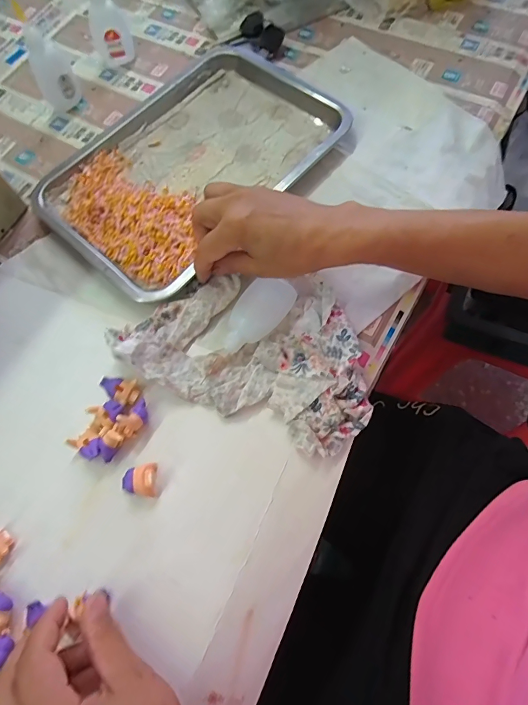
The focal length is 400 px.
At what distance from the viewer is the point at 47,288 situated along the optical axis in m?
0.397

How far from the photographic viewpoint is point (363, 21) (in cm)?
51.0

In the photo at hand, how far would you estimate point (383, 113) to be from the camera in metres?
0.450

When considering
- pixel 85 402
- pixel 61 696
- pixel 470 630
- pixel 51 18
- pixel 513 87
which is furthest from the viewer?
pixel 51 18

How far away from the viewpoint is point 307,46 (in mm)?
504

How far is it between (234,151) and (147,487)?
0.360m

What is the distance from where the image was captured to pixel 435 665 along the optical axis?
0.966 ft

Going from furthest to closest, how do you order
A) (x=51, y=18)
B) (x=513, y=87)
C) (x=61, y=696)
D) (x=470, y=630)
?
(x=51, y=18) → (x=513, y=87) → (x=470, y=630) → (x=61, y=696)

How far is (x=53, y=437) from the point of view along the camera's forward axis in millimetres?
350

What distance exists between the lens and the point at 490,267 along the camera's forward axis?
1.066 ft

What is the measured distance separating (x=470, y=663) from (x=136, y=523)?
251 mm

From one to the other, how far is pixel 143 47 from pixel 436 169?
41.4cm

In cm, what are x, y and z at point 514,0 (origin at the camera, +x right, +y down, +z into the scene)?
(31.2, -43.7, 50.2)

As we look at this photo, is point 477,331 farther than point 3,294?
Yes

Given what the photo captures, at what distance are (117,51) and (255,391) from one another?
1.551 ft

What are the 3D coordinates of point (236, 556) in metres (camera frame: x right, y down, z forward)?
(-0.021, 0.152, 0.300)

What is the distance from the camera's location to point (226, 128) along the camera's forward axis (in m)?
0.464

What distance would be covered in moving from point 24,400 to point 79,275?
5.12 inches

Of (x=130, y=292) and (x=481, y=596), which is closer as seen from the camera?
(x=481, y=596)

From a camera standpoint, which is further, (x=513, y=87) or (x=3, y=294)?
(x=513, y=87)

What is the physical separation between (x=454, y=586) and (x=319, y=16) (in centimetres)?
65.4

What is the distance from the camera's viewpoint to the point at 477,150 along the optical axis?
42.7cm

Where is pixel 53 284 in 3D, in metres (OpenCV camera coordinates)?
(-0.208, -0.068, 0.400)
